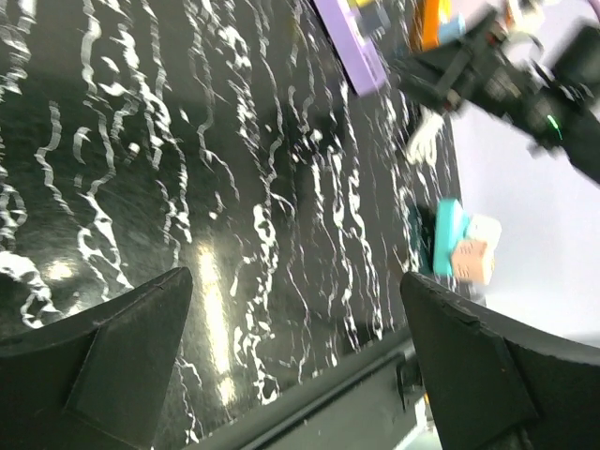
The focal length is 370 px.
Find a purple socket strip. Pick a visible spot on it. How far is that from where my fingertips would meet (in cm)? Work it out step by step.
Where the fingertips would meet: pixel (296, 276), depth: about 14.9 cm
Purple socket strip: pixel (357, 52), depth: about 50.2 cm
Forward = object depth - fingertip depth = 50.2 - 14.9 = 35.3 cm
Right of the fingertips: about 8.0 cm
Down from the fingertips: about -26.3 cm
Distance = sqrt(forward^2 + right^2 + down^2) = sqrt(35.3^2 + 8.0^2 + (-26.3)^2) = 44.7 cm
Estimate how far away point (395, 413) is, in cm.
53.1
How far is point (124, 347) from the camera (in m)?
0.091
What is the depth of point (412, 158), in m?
0.631
